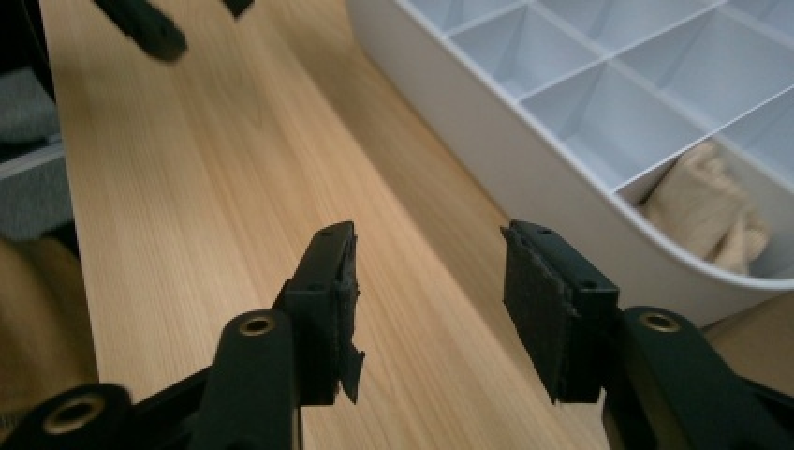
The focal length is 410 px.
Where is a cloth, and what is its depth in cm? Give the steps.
Location: (699, 209)
Edges: (669, 171), (763, 248)
Apparent size = sqrt((763 - 669)^2 + (248 - 171)^2) = 122 px
Physical size: about 4.9 cm
Distance from the camera = focal length * physical size / apparent size = 410 * 4.9 / 122 = 16.5 cm
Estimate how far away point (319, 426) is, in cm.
18.0
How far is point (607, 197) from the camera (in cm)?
13.7
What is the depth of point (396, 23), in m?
0.222
